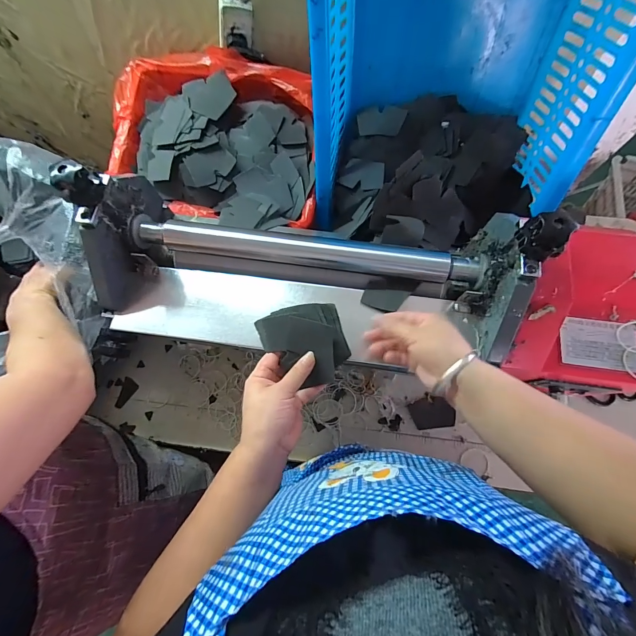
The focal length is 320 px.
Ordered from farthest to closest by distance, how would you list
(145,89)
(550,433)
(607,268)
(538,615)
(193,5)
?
(145,89) > (193,5) > (607,268) > (550,433) > (538,615)

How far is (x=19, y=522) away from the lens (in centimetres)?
29.0

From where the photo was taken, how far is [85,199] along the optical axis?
0.38m

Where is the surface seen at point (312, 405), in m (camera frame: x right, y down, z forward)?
(-0.011, 0.157, 0.583)

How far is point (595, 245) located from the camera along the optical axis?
44.6 cm

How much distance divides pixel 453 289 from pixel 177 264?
1.328 ft

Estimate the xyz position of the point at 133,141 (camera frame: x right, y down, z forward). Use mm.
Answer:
(-351, -335, 617)

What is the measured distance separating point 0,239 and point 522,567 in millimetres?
699

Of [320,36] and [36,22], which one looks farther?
[36,22]

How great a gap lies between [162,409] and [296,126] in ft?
1.88

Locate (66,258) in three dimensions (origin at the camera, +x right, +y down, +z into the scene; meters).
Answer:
(-0.328, -0.078, 0.424)

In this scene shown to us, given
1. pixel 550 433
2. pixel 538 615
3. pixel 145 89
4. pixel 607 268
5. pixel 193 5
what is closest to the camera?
pixel 538 615

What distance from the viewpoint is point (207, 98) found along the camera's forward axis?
1.873 ft

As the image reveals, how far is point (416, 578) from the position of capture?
17.5 cm

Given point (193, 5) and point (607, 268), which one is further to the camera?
point (193, 5)

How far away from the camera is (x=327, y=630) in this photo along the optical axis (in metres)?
0.17

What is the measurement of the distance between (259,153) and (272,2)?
237 mm

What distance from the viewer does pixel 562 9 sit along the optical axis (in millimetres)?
451

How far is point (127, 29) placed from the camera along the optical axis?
57.4 centimetres

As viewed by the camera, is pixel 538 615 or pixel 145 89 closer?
pixel 538 615

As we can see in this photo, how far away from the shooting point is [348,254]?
47.6 centimetres

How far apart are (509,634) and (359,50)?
0.68 meters

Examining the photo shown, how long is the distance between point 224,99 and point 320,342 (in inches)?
19.35
